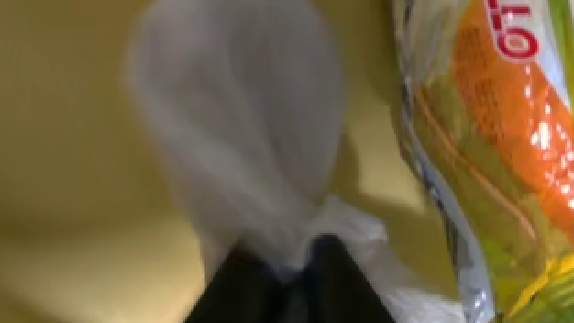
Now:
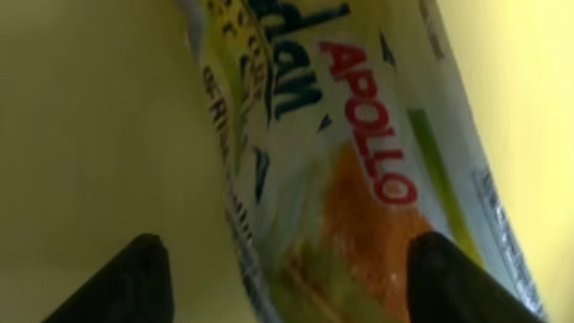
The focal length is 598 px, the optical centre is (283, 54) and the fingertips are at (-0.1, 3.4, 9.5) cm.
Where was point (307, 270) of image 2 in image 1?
[434, 104]
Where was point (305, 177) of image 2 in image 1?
[440, 20]
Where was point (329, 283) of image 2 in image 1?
[451, 120]
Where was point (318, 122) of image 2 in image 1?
out of view
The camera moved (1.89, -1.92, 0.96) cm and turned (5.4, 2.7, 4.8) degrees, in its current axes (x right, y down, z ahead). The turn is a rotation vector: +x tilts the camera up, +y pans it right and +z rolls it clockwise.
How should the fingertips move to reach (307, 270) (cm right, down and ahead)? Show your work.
Match in image 1: (434, 104)
Lens distortion: small
Corrected for the turn = (434, 104) rotated by (-5.4, -2.7, -4.8) degrees = (412, 149)
Parallax in y = 149 - 270 = -121 px
Pixels from centre = 149 - 54 = 95 px
Depth = (focal length * move down - pixels from centre * move ahead) / parallax = (598 * (-1.92) - 95 * 0.96) / (-121) = (-1148.16 - 91.2) / (-121) = -1239.36 / (-121) = 10.2 cm
Right of the camera = (x - centre x) * depth / focal length = (307 - 283) * 10.2 / 598 = 0.4 cm
Down from the camera = (y - centre y) * depth / focal length = (270 - 54) * 10.2 / 598 = 3.7 cm
From the fingertips = (right, down, depth) - fingertips = (0.4, 3.7, 10.2) - (-0.1, 3.4, 9.5) = (0.5, 0.3, 0.7) cm
Between the fingers? yes
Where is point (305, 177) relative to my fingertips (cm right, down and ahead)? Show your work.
Match in image 1: (440, 20)
Lens distortion: small
Corrected for the turn = (440, 20) rotated by (-5.4, -2.7, -4.8) degrees = (409, 65)
Parallax in y = 65 - 177 = -112 px
Pixels from centre = 65 - 54 = 11 px
Depth = (focal length * move down - pixels from centre * move ahead) / parallax = (598 * (-1.92) - 11 * 0.96) / (-112) = (-1148.16 - 10.56) / (-112) = -1158.72 / (-112) = 10.3 cm
Right of the camera = (x - centre x) * depth / focal length = (305 - 283) * 10.3 / 598 = 0.4 cm
Down from the camera = (y - centre y) * depth / focal length = (177 - 54) * 10.3 / 598 = 2.1 cm
From the fingertips = (right, down, depth) - fingertips = (0.4, 2.1, 10.3) - (-0.1, 3.4, 9.5) = (0.5, -1.3, 0.8) cm
Between the fingers? maybe
